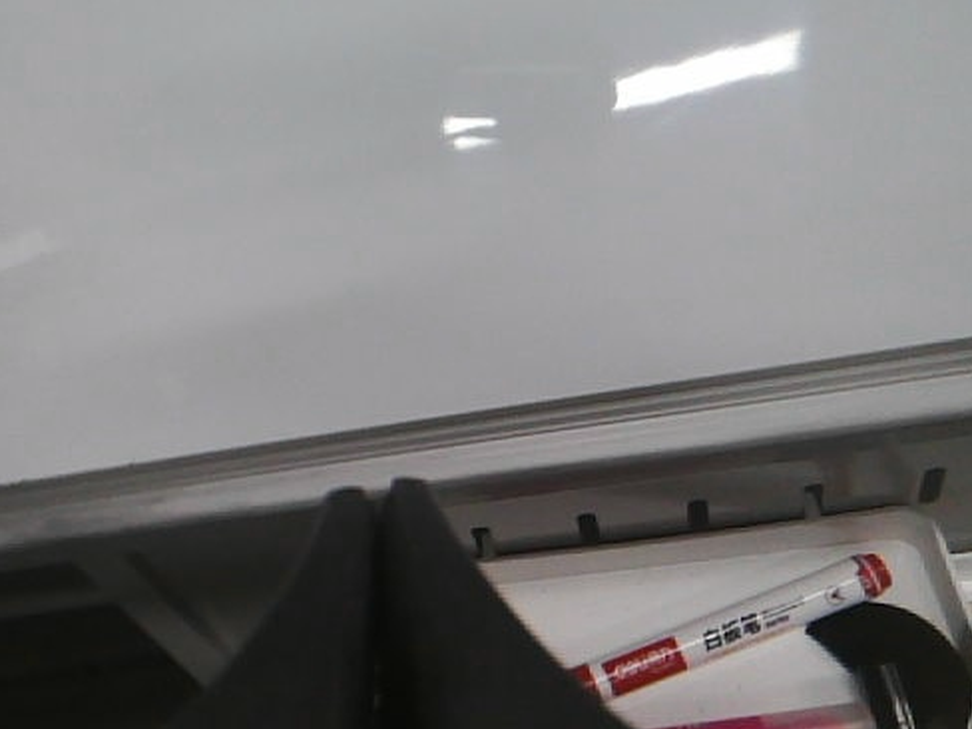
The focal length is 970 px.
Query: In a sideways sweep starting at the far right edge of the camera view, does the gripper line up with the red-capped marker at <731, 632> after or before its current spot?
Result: before
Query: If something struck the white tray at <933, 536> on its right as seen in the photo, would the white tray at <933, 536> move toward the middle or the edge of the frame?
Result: the middle
